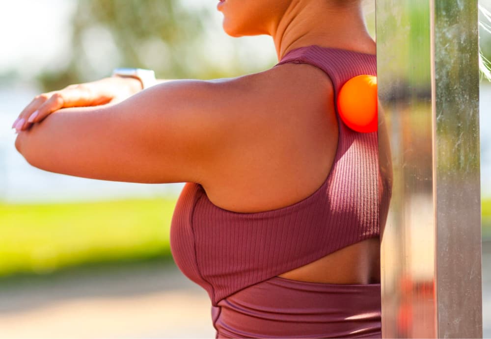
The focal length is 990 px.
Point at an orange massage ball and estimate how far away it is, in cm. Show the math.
Location: (359, 103)
Opposite edges: (358, 75), (360, 131)
Apparent size = √((360 - 358)² + (131 - 75)²) = 56 px
Physical size ≈ 6.4 cm
Depth = focal length · physical size / apparent size = 990 · 6.4 / 56 = 113.1 cm
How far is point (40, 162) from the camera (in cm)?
119.8
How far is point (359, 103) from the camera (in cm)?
112.3
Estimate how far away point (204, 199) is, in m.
1.194
